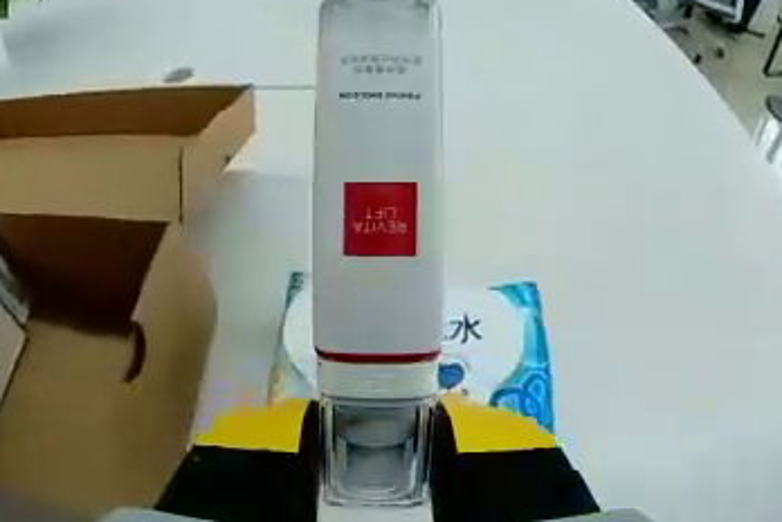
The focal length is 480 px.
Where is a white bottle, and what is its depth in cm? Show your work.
Location: (378, 282)
Endpoints: (313, 246), (441, 246)
Size in pixels = 441 - 313 = 128 px
True size ~ 2.6 cm
Depth = focal length * true size / size in pixels = 480 * 2.6 / 128 = 9.8 cm
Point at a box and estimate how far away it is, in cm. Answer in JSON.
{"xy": [84, 183], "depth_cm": 28.6}
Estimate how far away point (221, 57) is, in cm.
56.7
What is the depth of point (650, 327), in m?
0.27
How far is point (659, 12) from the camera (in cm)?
246.0
